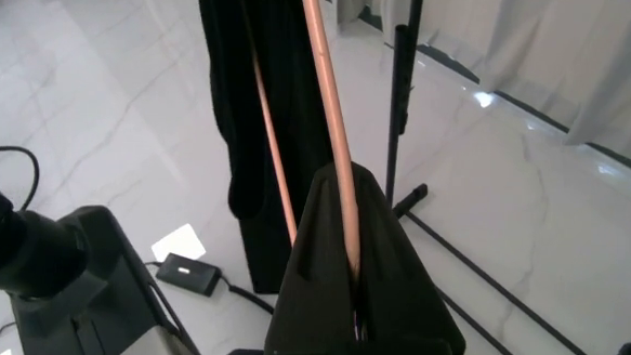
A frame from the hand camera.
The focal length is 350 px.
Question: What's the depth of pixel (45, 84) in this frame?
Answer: ~1.96 m

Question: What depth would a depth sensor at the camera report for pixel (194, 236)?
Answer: ~1.29 m

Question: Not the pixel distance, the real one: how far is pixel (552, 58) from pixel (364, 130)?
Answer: ~0.74 m

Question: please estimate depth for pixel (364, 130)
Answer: ~1.52 m

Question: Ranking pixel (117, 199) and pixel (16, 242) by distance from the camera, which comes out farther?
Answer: pixel (117, 199)

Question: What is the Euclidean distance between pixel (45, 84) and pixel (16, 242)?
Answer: ~2.10 m

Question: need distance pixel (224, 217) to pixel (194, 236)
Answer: ~0.13 m

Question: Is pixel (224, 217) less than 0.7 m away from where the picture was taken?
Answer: no

